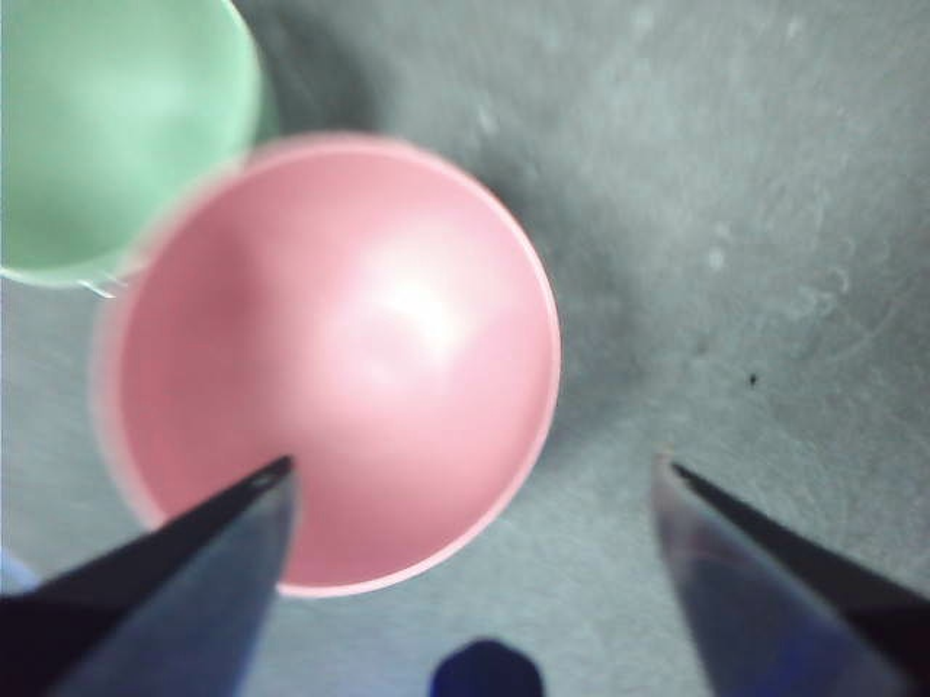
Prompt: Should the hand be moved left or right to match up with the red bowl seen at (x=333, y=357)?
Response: Left

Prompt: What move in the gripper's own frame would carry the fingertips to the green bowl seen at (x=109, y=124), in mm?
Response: 179 mm left, 58 mm up and 225 mm forward

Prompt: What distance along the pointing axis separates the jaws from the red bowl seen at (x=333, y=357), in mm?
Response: Approx. 147 mm

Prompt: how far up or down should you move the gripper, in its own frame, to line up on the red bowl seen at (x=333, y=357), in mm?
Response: 35 mm down

